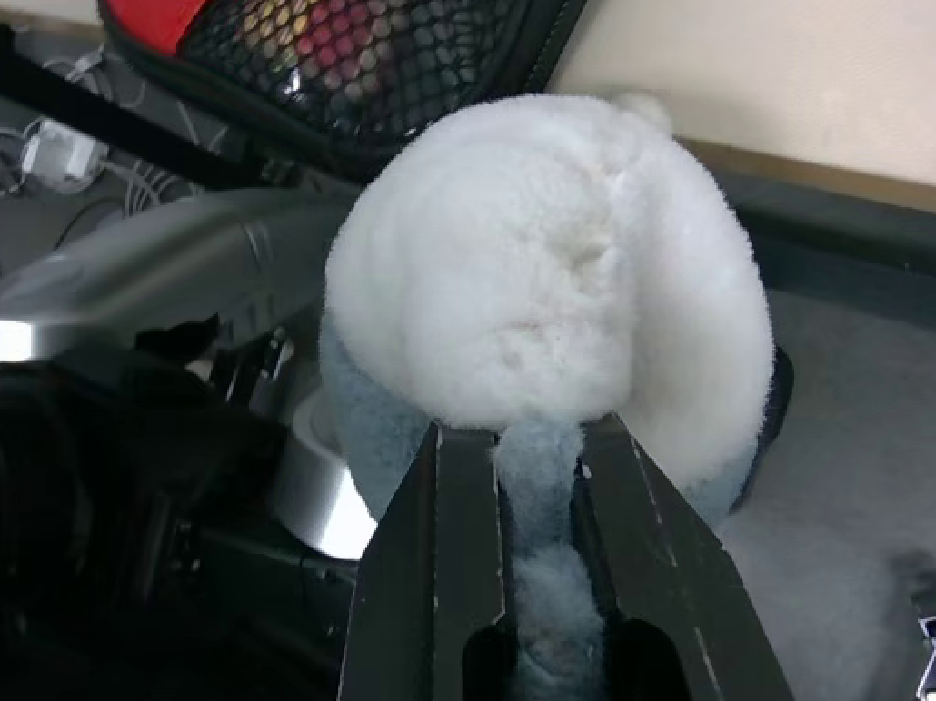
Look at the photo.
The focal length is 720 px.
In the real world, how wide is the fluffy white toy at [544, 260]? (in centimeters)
6.6 cm
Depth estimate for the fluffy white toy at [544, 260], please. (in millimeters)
87 mm
